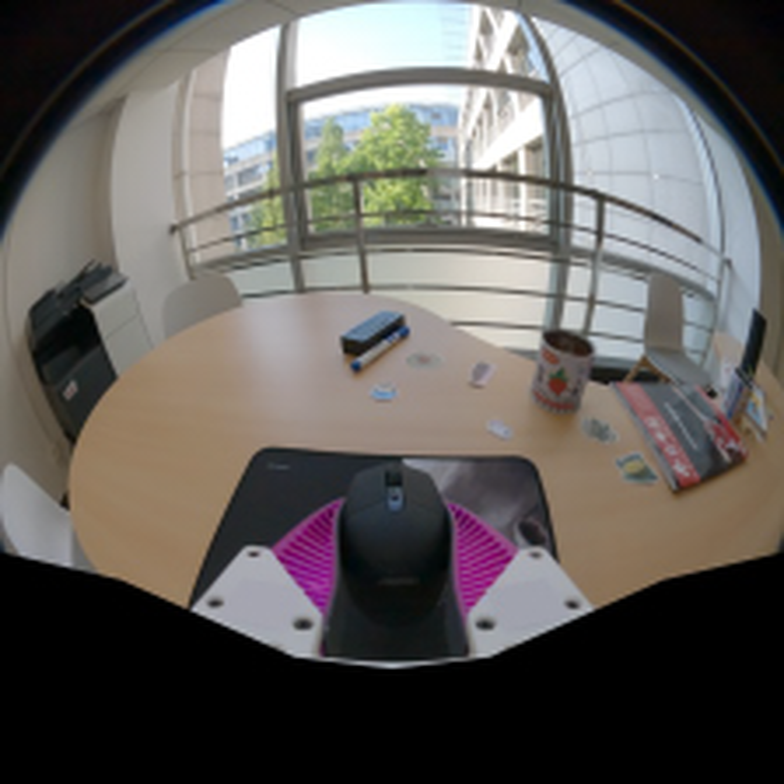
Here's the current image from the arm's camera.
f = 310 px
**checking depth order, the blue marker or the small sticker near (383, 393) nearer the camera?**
the small sticker

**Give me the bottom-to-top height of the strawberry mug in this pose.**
8cm

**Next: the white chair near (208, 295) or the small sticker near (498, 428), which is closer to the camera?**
the small sticker

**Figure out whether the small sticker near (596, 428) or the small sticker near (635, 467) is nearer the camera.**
the small sticker near (635, 467)

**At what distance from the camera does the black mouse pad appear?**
28cm

